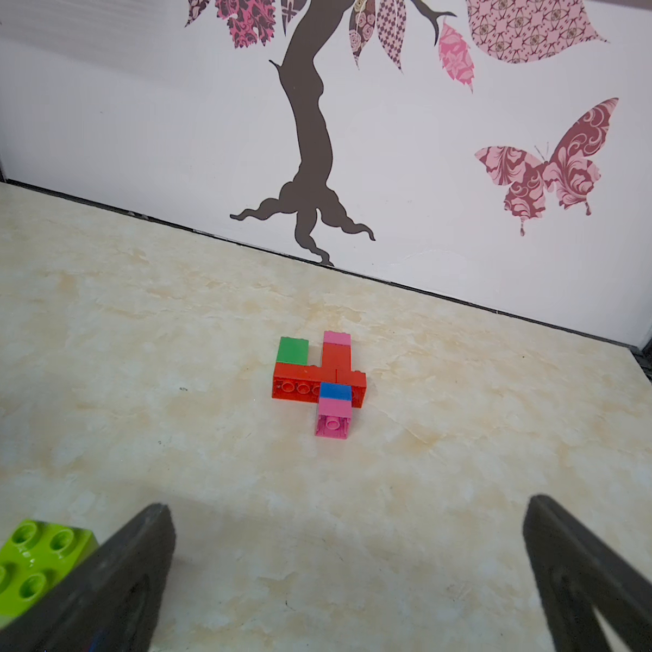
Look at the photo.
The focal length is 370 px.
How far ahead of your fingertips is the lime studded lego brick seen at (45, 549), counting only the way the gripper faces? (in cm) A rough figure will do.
4 centimetres.
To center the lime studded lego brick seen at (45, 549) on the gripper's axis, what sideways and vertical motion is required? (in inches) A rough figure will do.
5 inches left, 3 inches down.
